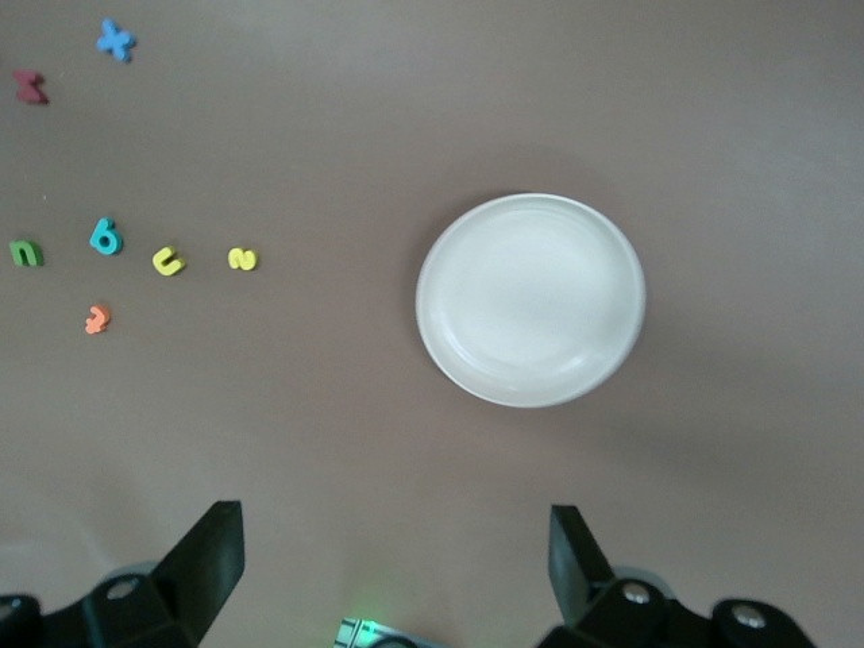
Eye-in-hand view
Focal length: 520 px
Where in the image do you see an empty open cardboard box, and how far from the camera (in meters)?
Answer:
Not visible.
To grab the beige plate at column 529, row 299, do I steer left or right?
Answer:
right
